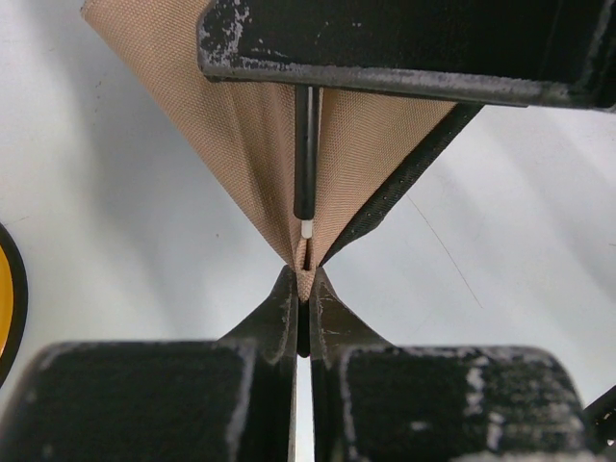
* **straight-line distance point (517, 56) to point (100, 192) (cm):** 30.0
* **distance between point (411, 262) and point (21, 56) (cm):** 38.6
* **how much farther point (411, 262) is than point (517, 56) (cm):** 22.6
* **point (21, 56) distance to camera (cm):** 33.3
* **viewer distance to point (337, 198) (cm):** 12.8
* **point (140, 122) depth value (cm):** 32.1
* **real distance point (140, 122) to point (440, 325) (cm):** 29.7
